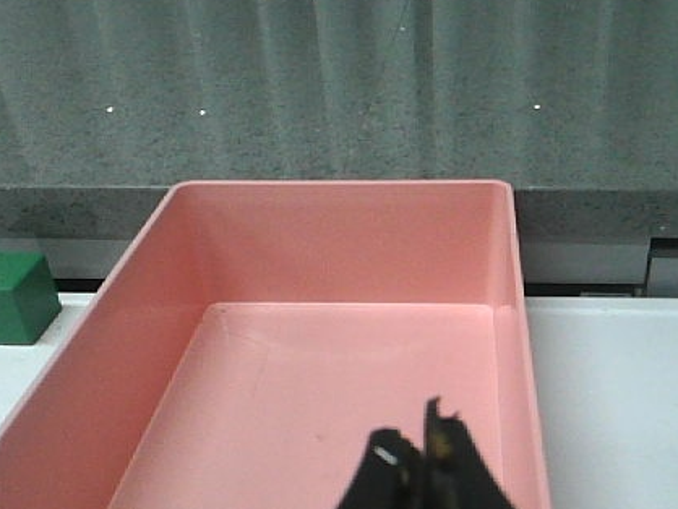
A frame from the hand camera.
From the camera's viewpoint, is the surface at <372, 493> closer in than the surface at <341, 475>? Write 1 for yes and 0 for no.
1
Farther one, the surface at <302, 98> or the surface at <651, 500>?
the surface at <302, 98>
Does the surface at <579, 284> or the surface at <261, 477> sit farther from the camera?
the surface at <579, 284>
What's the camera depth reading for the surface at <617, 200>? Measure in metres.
0.546 m
